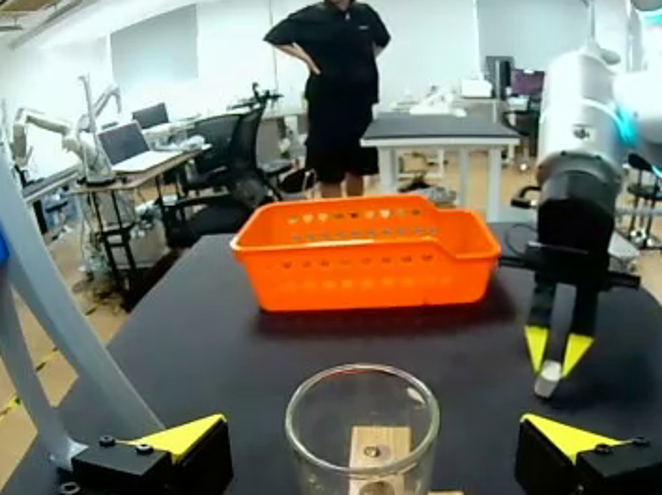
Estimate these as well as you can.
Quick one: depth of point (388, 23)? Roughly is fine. 444 cm
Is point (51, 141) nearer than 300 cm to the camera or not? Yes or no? No
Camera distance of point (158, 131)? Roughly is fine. 484 cm
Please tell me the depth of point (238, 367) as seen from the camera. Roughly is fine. 37 cm
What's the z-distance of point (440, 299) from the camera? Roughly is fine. 43 cm
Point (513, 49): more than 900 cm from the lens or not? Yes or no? No
